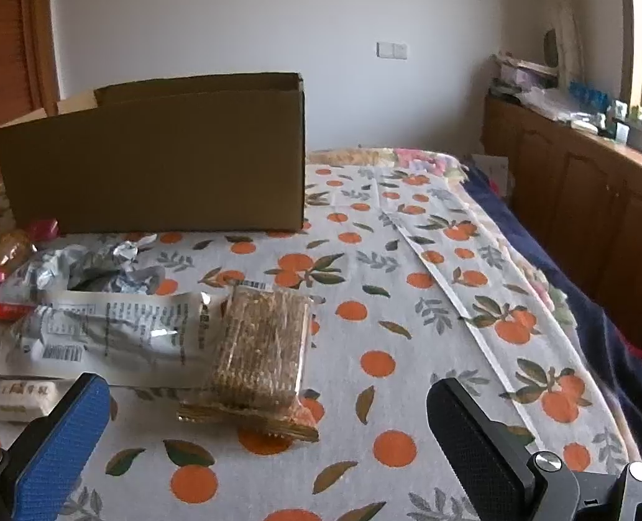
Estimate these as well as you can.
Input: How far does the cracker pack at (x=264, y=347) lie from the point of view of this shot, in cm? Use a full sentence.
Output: Relative to the camera, the cracker pack at (x=264, y=347) sits at a depth of 18.3 centimeters.
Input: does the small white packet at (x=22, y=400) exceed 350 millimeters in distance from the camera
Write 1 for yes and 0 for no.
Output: 0
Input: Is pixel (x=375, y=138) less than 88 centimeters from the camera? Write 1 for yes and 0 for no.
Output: 0
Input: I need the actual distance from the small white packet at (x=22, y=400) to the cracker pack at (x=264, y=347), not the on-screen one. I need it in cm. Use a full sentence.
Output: distance from the small white packet at (x=22, y=400) to the cracker pack at (x=264, y=347) is roughly 13.3 centimeters
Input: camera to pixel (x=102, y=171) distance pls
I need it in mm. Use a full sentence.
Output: Pixel (x=102, y=171) is at a depth of 290 millimeters.
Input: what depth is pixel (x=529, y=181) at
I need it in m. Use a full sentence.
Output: Pixel (x=529, y=181) has a depth from the camera of 1.656 meters.
